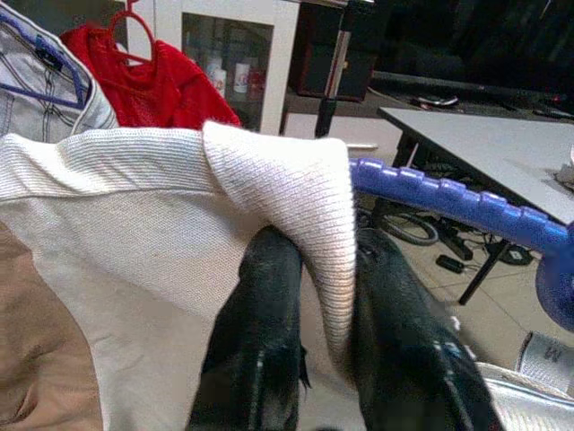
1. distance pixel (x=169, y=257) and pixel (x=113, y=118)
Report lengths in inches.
13.5 in
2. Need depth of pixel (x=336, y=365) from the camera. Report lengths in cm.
7.4 cm
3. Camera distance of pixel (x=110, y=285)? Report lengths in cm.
13.0 cm
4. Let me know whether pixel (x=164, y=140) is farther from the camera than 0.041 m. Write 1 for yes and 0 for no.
1
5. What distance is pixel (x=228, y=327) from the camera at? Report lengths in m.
0.062 m
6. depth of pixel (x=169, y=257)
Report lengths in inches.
4.4 in
